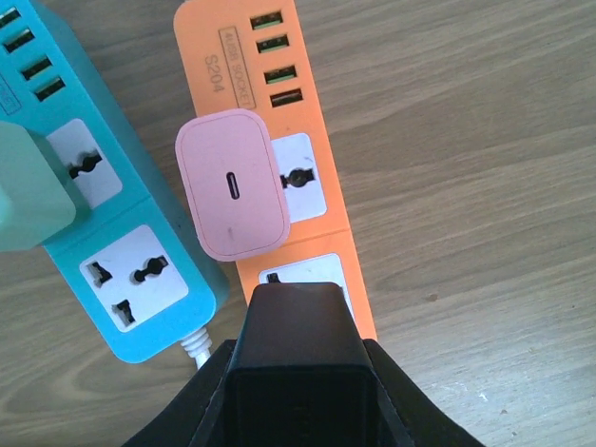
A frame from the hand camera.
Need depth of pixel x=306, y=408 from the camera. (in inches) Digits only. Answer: 2.8
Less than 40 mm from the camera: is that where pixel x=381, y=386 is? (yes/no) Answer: no
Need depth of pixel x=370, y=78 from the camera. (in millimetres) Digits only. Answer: 179
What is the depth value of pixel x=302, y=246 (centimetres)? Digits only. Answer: 15.1
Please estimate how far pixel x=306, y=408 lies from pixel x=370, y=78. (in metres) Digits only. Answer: 0.154
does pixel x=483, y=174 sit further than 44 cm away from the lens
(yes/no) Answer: no
